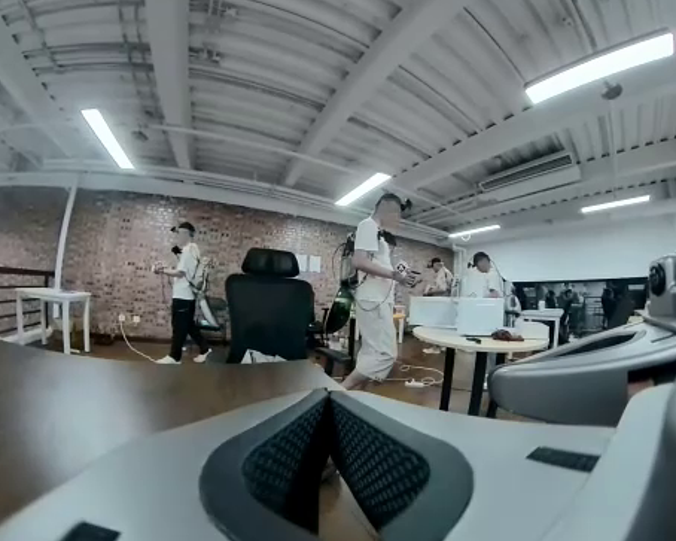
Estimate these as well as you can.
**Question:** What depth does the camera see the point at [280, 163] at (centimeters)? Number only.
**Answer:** 331

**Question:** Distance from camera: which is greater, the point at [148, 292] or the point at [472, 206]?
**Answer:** point at [472, 206]

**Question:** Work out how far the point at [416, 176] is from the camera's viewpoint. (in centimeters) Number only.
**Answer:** 325

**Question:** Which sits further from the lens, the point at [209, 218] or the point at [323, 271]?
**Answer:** point at [323, 271]

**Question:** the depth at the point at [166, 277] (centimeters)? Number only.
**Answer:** 291

